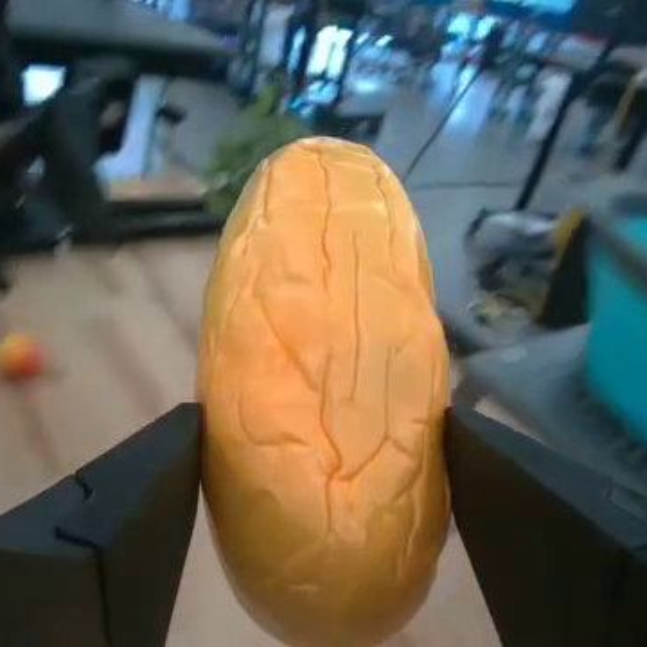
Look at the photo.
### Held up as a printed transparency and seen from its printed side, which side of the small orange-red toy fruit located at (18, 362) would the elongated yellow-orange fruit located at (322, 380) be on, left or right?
right

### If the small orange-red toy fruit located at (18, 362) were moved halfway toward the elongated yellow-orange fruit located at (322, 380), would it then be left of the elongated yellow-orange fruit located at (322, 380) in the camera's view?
yes

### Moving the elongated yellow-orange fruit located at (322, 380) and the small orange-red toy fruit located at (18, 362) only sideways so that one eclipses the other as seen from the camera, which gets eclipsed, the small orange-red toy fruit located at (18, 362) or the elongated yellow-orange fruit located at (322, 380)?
the small orange-red toy fruit

